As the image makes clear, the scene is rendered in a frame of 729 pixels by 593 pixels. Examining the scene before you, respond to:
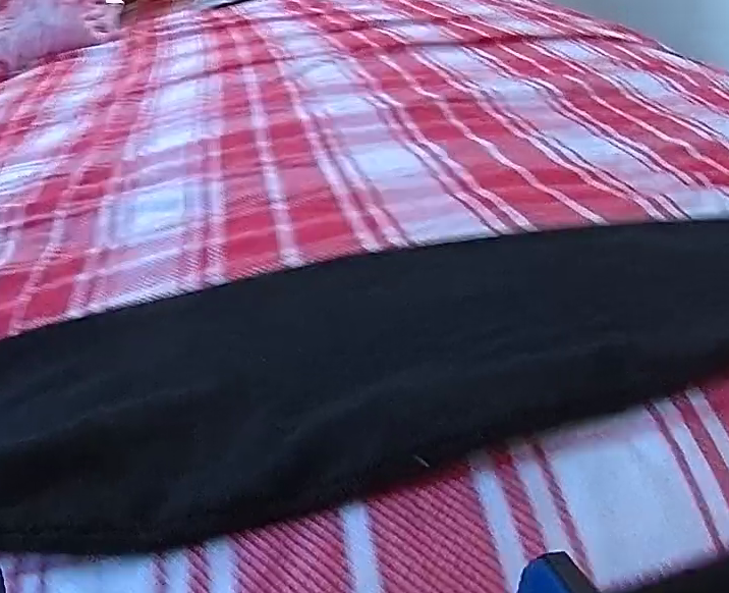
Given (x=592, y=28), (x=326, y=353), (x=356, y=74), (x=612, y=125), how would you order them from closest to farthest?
(x=326, y=353) < (x=612, y=125) < (x=356, y=74) < (x=592, y=28)

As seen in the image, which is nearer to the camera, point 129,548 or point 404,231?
point 129,548

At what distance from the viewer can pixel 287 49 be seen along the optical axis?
822 millimetres

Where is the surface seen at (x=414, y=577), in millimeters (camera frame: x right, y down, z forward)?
(16, 77, 161)

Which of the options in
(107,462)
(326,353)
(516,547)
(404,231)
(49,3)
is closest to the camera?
(516,547)

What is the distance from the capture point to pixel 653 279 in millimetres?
267

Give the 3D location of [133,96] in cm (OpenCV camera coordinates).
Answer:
(-28.1, -26.1, 72.8)

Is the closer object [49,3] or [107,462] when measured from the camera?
[107,462]

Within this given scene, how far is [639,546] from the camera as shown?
0.527ft

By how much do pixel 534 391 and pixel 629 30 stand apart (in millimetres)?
1028

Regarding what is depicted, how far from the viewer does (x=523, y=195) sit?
38.6 centimetres

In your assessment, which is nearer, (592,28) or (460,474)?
(460,474)

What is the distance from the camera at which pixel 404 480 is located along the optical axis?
7.28 inches

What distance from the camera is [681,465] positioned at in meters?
0.181

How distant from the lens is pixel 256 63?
76.9cm

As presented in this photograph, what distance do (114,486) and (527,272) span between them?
20.0 cm

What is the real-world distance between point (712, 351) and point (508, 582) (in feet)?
0.402

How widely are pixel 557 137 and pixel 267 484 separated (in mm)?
416

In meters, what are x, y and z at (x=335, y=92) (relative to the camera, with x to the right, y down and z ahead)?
(-0.025, -0.213, 0.630)

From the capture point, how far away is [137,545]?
17.4 cm

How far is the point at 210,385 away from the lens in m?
0.233

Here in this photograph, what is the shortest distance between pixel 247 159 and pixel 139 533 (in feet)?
1.207

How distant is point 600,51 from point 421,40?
0.806 feet
